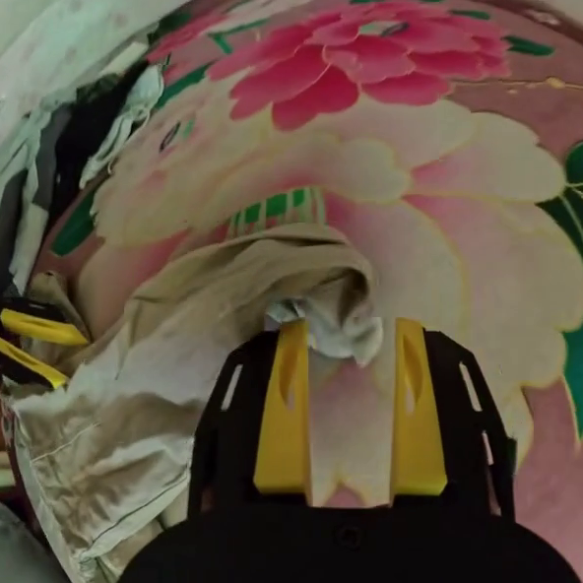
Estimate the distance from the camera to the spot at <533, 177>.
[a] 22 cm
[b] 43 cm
a
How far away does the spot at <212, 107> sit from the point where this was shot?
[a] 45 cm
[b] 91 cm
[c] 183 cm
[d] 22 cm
a
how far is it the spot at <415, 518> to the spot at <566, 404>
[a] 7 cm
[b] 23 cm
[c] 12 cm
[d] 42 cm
b
